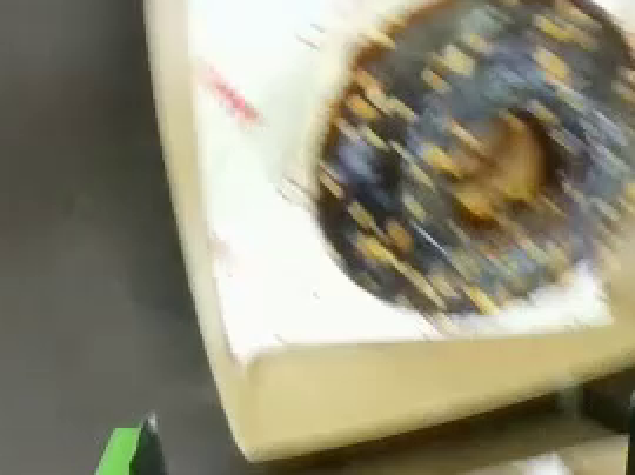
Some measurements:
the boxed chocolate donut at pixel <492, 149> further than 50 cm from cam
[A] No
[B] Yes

A

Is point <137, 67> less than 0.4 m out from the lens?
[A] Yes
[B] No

A

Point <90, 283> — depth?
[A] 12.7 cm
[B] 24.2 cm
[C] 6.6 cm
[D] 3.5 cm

B

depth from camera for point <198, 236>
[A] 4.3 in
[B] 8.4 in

B

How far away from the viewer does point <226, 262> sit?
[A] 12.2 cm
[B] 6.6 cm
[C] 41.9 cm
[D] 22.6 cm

D

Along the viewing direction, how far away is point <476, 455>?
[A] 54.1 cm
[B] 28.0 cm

B

